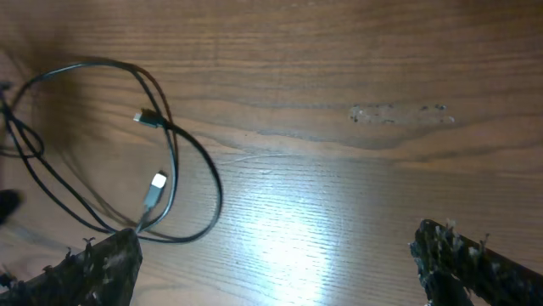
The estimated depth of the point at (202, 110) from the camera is 28.0 centimeters.
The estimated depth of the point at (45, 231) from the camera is 39.4 centimeters.
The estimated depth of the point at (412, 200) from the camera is 24.4 centimeters.
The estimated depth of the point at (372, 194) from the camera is 25.2 centimeters.
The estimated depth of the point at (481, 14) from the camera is 20.0 centimeters.
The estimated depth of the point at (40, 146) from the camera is 35.6 centimeters.
